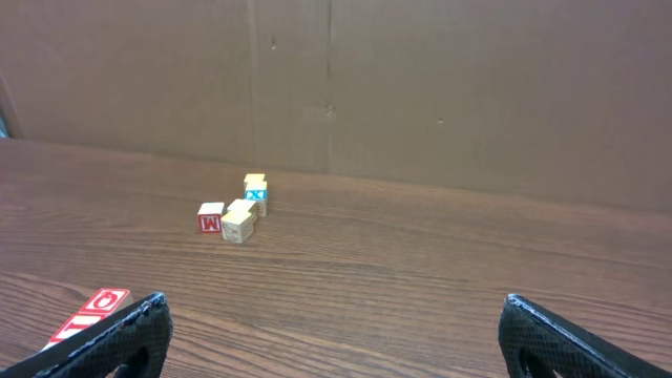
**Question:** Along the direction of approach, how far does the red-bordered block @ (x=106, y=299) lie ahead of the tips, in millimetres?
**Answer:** 163 mm.

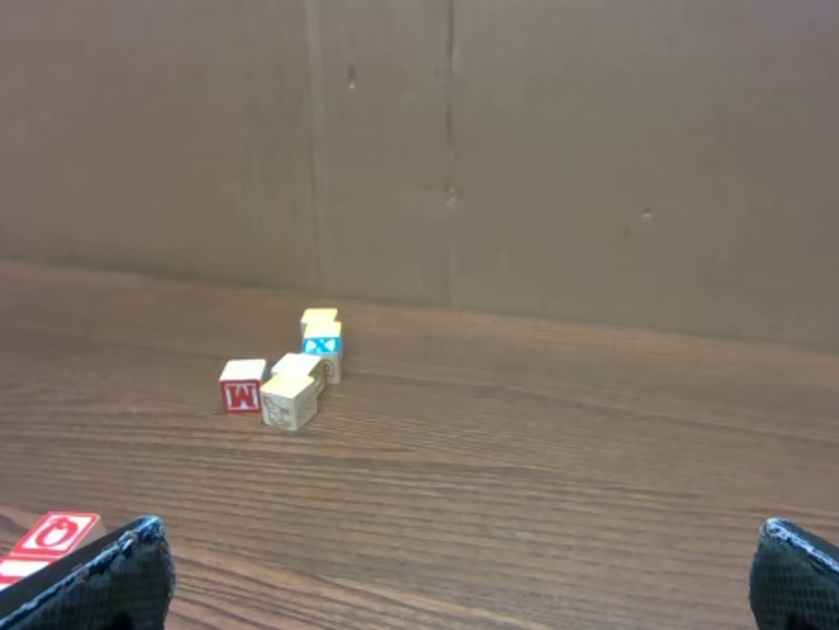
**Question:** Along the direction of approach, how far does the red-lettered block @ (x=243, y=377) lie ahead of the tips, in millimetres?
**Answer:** 324 mm.

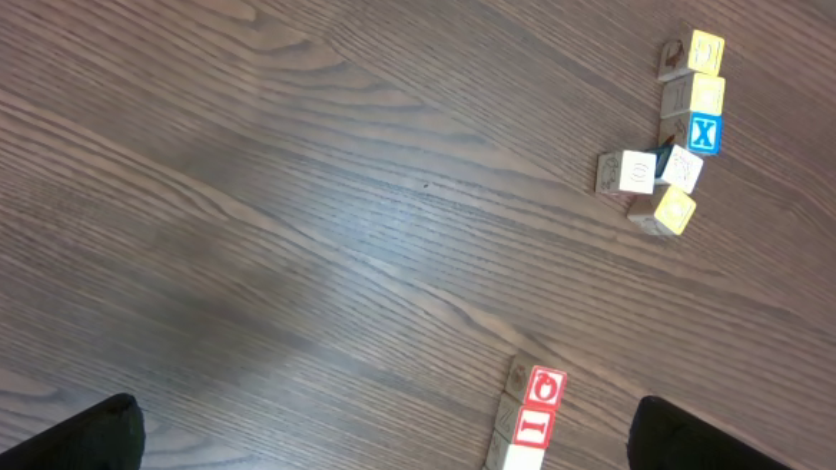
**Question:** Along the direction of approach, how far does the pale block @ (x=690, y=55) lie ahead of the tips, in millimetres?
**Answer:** 320 mm.

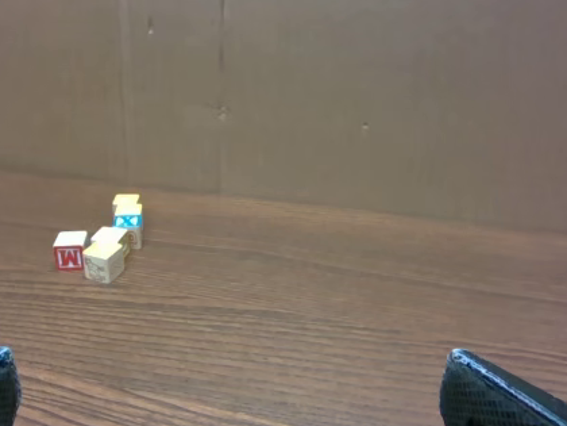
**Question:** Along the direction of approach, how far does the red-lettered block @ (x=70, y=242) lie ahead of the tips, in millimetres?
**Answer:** 327 mm.

